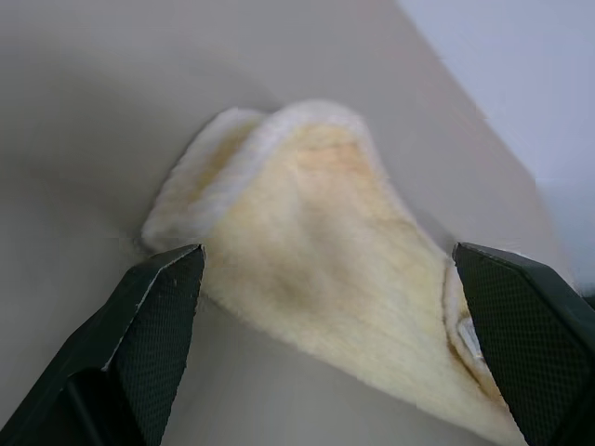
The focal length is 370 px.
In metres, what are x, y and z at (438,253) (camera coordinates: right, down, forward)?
(0.090, 0.018, 0.235)

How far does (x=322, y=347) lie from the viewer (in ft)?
0.475

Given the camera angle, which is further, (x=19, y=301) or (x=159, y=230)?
(x=159, y=230)

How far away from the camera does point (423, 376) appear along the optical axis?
186mm

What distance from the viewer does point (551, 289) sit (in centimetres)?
6.7

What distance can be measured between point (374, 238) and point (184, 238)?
107 mm

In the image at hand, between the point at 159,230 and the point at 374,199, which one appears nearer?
the point at 159,230

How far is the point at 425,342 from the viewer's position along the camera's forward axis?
0.649ft

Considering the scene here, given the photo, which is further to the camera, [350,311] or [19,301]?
[350,311]

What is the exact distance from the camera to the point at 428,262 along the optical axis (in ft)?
0.730

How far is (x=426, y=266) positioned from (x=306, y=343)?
11.1 cm

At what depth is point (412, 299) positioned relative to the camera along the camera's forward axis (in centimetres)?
20.2

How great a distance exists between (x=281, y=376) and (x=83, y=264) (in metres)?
0.072

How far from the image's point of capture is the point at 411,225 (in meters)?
0.217

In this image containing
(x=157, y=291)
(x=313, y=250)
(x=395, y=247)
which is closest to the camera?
(x=157, y=291)

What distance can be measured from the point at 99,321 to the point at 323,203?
0.385 feet

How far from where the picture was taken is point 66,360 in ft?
0.189

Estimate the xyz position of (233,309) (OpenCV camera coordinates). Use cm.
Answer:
(-2.1, 2.8, 12.2)

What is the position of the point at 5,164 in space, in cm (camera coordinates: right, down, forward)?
(-7.3, -1.5, 9.1)

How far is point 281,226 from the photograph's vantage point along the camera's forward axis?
0.473ft

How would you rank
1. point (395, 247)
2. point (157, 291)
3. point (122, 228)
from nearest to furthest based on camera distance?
point (157, 291), point (122, 228), point (395, 247)

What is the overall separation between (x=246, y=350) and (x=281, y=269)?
3.4 cm

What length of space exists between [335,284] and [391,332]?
0.043 metres
